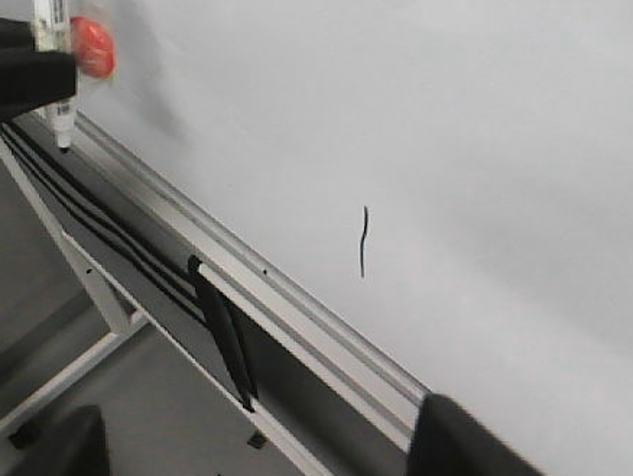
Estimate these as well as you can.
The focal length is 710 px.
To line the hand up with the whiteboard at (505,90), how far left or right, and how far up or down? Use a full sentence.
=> To aim the arm at the whiteboard, jog it 2.6 inches right and 1.8 inches up.
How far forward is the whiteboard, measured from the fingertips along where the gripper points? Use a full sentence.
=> The remaining forward travel before the fingers are even with the whiteboard is 3.9 inches.
